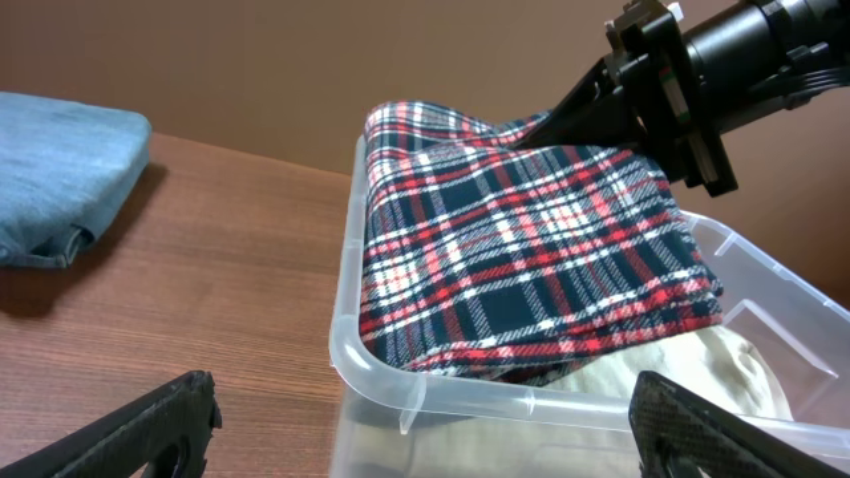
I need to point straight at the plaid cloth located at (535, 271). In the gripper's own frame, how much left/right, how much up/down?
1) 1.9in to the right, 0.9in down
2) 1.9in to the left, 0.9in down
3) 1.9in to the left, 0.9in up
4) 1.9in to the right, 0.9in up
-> 1) 1.9in to the right, 0.9in down
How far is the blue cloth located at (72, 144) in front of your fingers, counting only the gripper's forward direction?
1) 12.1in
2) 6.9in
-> 1) 12.1in
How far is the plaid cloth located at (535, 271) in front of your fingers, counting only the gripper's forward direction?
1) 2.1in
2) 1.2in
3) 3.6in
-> 3) 3.6in
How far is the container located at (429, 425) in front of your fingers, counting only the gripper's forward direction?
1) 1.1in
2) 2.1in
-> 2) 2.1in
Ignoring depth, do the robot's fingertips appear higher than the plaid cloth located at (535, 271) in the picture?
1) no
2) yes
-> 1) no
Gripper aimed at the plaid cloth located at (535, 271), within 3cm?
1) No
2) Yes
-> 1) No
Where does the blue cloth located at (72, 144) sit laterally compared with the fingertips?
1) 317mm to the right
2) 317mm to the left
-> 2) 317mm to the left
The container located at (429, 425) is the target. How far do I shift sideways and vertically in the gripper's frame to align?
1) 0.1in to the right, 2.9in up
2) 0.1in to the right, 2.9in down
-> 2) 0.1in to the right, 2.9in down
